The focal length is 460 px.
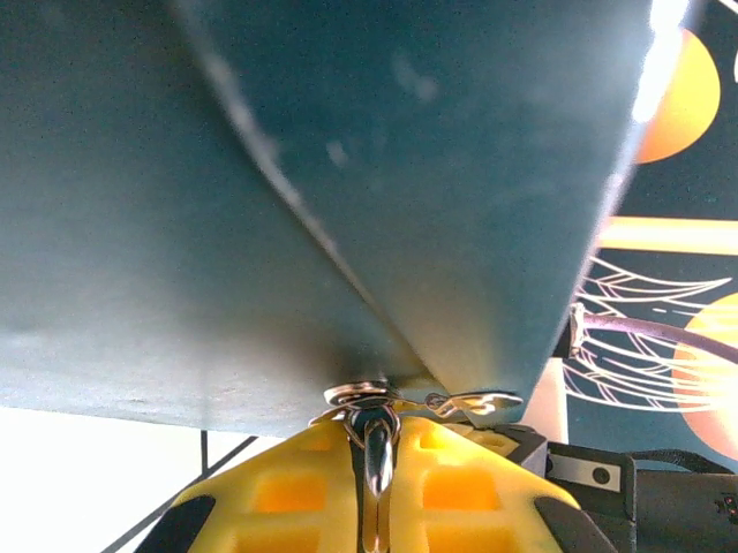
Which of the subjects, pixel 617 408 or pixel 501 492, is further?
pixel 617 408

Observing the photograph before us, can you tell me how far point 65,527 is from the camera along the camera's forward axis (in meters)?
0.116

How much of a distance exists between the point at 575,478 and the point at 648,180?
0.538m

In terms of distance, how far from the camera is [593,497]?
0.171m

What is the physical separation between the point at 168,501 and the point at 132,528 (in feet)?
0.049

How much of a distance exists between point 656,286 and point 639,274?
0.026 m

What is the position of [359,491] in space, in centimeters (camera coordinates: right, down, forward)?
(-0.1, 3.0, 6.5)

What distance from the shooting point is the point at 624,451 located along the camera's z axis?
24.71 inches

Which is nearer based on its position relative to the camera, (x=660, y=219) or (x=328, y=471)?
(x=328, y=471)

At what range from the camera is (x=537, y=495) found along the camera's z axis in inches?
2.49

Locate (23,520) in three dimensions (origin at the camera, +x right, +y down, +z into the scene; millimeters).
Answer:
(-80, 56, 105)

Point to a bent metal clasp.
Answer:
(479, 403)

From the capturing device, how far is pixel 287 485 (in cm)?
7.1

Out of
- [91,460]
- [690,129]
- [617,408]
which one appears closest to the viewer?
[91,460]

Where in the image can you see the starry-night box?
(346,173)

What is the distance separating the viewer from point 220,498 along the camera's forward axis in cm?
6.3

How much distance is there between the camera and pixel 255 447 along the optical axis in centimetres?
20.0

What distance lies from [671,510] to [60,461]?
24.0cm

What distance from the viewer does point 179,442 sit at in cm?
15.3
